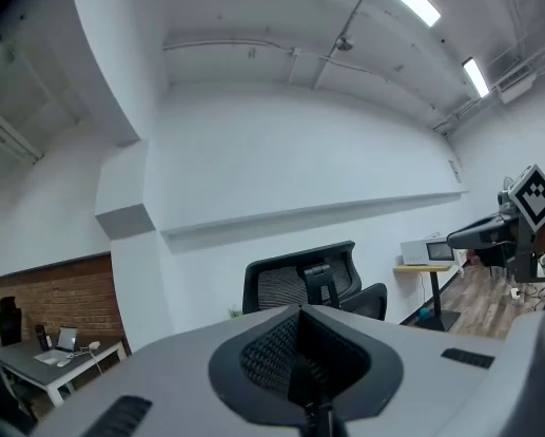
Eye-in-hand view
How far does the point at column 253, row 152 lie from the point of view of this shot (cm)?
about 154.4 cm
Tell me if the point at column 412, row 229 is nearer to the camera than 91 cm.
nope
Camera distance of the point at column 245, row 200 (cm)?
about 144.2 cm
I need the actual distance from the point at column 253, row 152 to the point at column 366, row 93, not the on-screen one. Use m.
about 2.375 m
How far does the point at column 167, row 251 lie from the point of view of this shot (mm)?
about 1297 mm
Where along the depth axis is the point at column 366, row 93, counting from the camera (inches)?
about 80.5 in
